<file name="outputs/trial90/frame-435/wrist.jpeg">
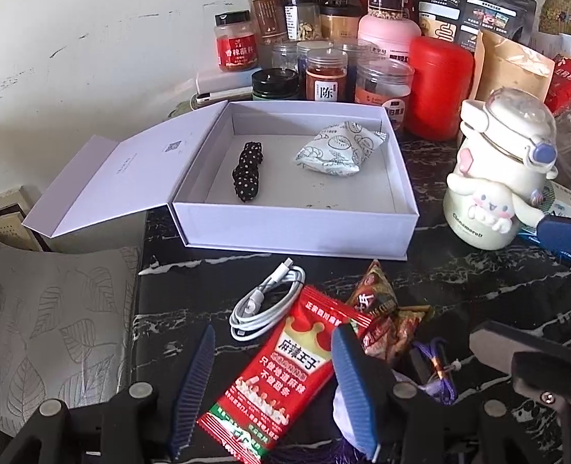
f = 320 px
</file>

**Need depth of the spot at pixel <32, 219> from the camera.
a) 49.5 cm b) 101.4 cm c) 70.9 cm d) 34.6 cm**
d)

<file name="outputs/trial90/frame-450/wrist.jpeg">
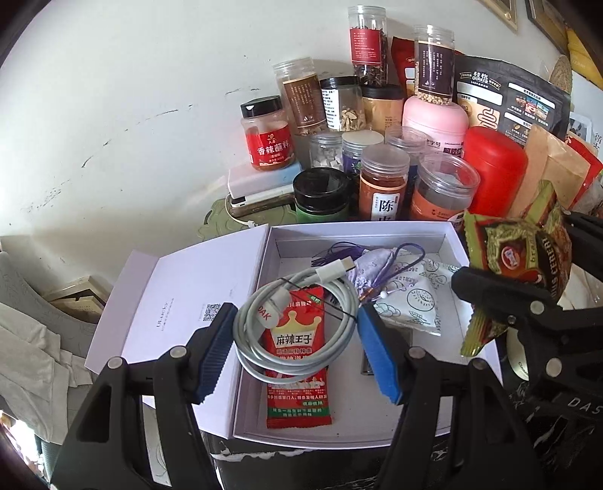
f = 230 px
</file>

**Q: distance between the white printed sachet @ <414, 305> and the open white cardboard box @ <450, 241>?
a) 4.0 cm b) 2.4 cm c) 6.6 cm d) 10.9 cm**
d)

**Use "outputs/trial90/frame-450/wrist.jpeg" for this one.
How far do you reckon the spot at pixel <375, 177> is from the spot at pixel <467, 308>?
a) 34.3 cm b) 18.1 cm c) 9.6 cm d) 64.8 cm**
b)

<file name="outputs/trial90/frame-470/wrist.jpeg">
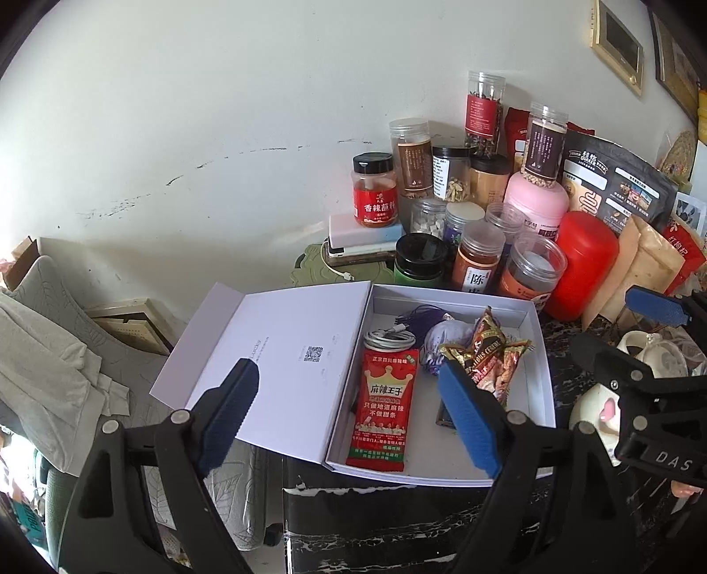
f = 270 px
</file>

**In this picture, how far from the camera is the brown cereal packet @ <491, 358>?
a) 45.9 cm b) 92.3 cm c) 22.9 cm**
c)

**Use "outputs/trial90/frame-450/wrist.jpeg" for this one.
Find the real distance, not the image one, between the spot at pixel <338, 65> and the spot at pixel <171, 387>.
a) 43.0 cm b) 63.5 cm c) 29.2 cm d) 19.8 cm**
a)

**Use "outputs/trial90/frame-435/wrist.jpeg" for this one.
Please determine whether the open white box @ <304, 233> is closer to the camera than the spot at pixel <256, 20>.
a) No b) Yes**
b)

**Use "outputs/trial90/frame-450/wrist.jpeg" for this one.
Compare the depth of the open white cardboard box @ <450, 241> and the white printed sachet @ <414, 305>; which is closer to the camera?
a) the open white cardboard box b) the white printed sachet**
b)

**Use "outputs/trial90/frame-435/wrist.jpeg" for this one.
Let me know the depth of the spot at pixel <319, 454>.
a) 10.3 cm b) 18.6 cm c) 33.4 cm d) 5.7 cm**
b)

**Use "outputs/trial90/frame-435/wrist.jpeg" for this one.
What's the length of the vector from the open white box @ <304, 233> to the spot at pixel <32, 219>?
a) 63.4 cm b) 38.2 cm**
b)

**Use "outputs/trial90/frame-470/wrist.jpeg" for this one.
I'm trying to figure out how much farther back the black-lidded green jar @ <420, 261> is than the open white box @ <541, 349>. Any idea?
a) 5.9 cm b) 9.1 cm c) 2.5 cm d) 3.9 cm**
b)

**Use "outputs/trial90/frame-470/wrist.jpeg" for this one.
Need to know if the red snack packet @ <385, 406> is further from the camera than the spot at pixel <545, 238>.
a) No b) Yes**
a)

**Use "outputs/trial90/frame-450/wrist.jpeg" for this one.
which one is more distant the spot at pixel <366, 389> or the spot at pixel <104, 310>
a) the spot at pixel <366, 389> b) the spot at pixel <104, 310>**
b)

